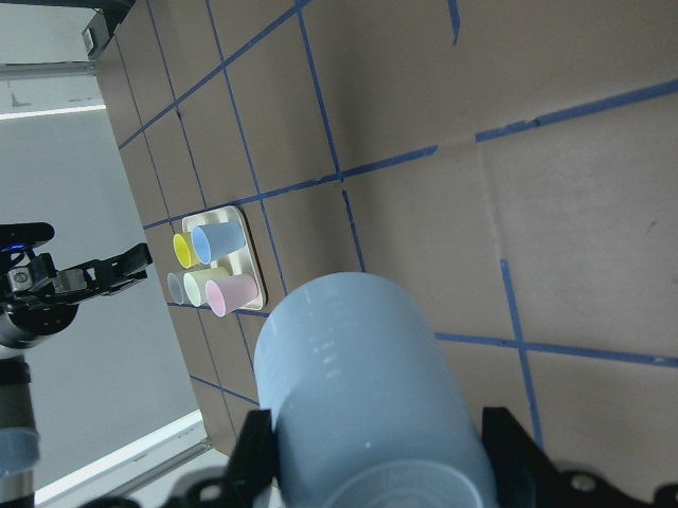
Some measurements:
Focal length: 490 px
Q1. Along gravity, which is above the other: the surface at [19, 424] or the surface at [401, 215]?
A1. surface at [19, 424]

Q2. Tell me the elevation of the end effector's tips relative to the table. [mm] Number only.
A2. 370

